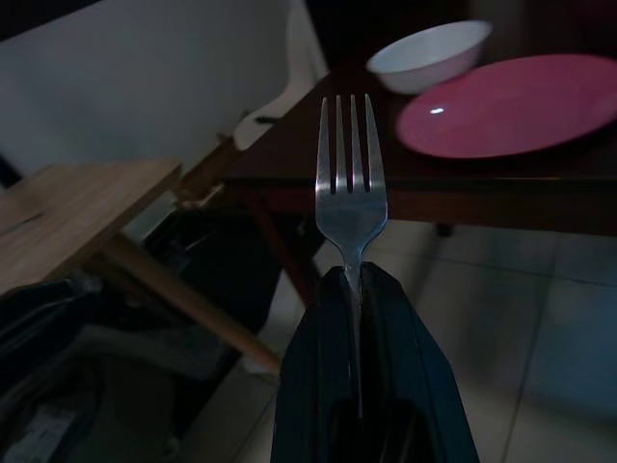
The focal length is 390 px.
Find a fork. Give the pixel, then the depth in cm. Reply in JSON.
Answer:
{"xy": [355, 186], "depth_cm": 12.3}

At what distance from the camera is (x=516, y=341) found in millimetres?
862

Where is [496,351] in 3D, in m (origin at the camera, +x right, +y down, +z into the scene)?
(0.415, 0.277, 0.861)

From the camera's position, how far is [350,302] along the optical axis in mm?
85

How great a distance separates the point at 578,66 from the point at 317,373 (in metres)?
0.44

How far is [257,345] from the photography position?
32.69 inches

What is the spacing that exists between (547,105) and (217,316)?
0.65 metres

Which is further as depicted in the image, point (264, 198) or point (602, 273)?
point (602, 273)

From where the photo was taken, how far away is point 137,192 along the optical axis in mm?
609

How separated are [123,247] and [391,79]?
0.48m

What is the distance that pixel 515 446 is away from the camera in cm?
73.1

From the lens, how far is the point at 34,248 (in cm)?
62.1

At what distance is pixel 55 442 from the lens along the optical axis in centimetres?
68.4

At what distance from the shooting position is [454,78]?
46.6 cm

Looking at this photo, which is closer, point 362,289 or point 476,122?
point 362,289

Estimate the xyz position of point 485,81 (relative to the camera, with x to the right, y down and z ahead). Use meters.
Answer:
(0.199, -0.165, 0.440)

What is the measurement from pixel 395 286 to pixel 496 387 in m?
0.87
